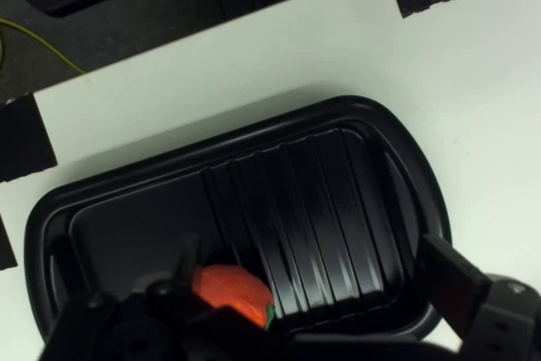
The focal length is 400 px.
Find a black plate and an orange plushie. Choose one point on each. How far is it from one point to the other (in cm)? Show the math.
Black plate: pixel (306, 196), depth ≈ 25.1 cm
Orange plushie: pixel (224, 284), depth ≈ 23.4 cm
Gap across the image ≈ 7.3 cm
Depth gap = 25.1 − 23.4 = 1.7 cm
Total distance = √(gap across the image² + depth gap²) = √(7.3² + 1.7²) = 7.5 cm
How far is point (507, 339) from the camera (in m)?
0.087
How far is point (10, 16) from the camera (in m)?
1.041
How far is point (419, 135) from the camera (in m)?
0.250
